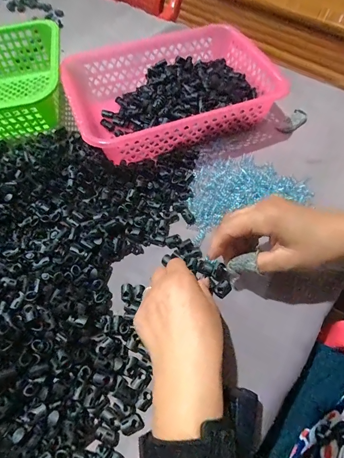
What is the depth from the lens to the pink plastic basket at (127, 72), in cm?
48.3
